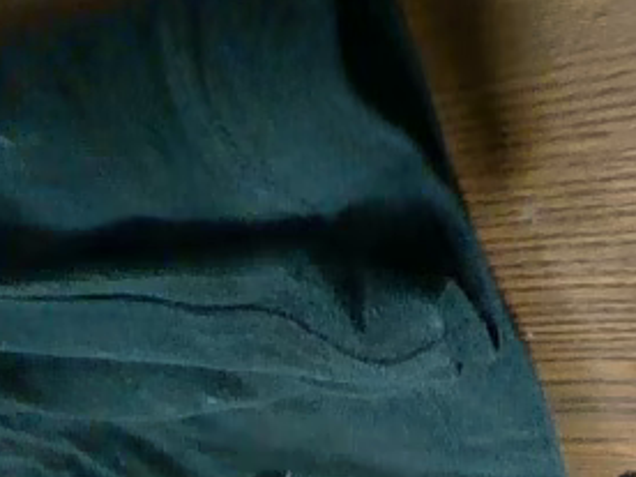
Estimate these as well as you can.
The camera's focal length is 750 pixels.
- Give the depth of the spot at pixel (563, 167) relative to the camera. Use a full sentence.
- In this image, the depth of the spot at pixel (563, 167) is roughly 10.4 cm.
- From where the camera sits, does the spot at pixel (180, 100) lie nearer than the spot at pixel (240, 392)? Answer yes or no.
- yes
- At what distance from the camera does the spot at pixel (383, 448) appear? Use a full sentence.
- From the viewpoint of this photo, the spot at pixel (383, 448) is 16.3 cm away.
- For my depth test, please say which of the spot at pixel (351, 231) and the spot at pixel (24, 332) is the farther object. Use a full sentence.
- Comparing the spot at pixel (24, 332) and the spot at pixel (351, 231), the more distant object is the spot at pixel (24, 332).
- what is distance of the spot at pixel (342, 282) to the camera
Use a full sentence.
- The spot at pixel (342, 282) lies at roughly 10.5 cm from the camera.
- How much is the distance from the spot at pixel (24, 332) to the spot at pixel (383, 448)? Use a full sentence.
- The segment joining the spot at pixel (24, 332) and the spot at pixel (383, 448) has a length of 7.4 cm.
- Any idea how far the spot at pixel (240, 392) is from the spot at pixel (342, 282)? Use a full sentence.
- The vector from the spot at pixel (240, 392) to the spot at pixel (342, 282) has a length of 5.7 cm.
